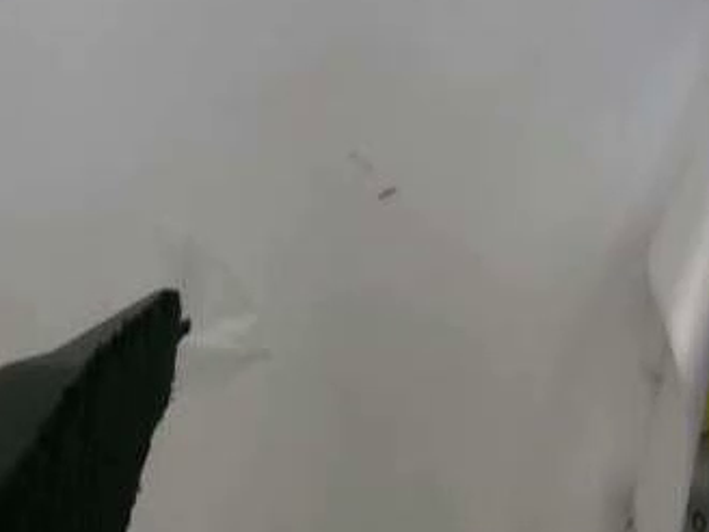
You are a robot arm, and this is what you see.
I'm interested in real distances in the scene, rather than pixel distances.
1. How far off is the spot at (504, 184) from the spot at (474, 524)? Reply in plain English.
Straight-line distance, the spot at (474, 524) to the spot at (504, 184): 6.1 in.
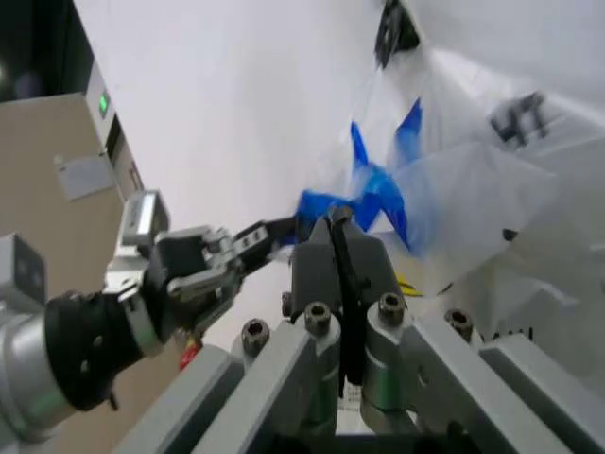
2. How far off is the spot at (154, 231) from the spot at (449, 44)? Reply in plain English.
Straight-line distance, the spot at (449, 44) to the spot at (154, 231): 14.0 in.
